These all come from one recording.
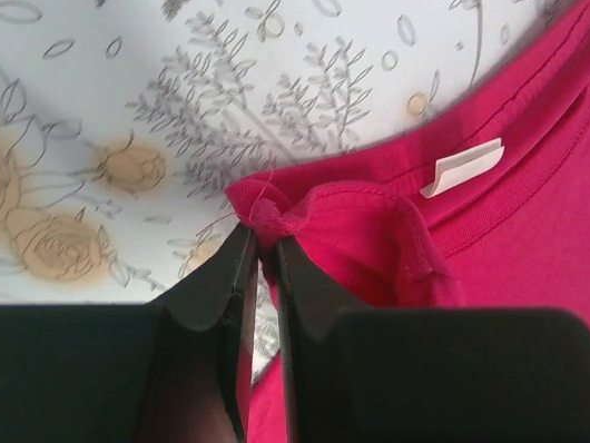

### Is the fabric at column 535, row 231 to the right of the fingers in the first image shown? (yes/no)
Yes.

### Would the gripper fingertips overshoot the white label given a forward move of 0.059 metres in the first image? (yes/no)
Yes.

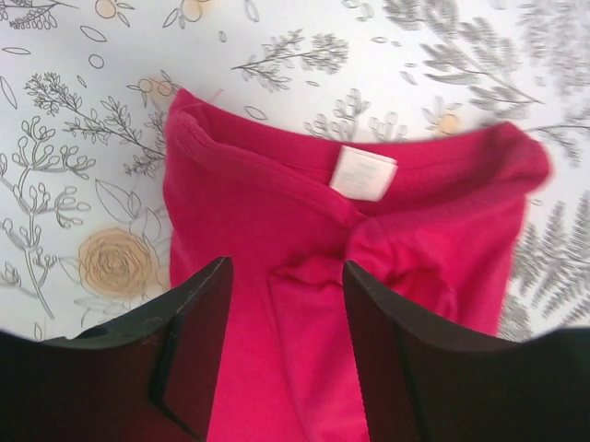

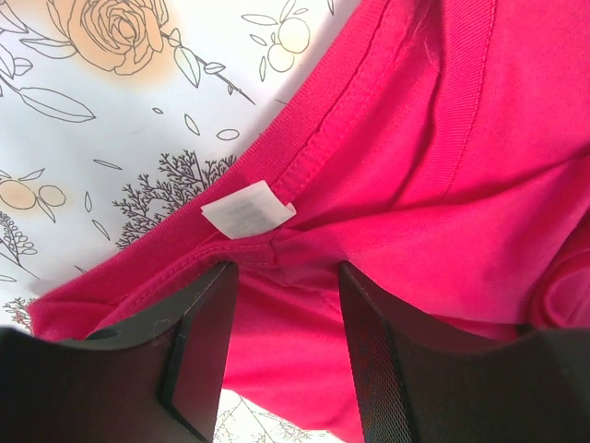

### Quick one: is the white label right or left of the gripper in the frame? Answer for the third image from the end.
right

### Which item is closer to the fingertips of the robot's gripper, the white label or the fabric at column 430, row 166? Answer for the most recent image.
white label

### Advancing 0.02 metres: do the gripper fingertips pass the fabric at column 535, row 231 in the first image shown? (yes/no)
No.

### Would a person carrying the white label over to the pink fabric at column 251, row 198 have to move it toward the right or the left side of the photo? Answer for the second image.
left

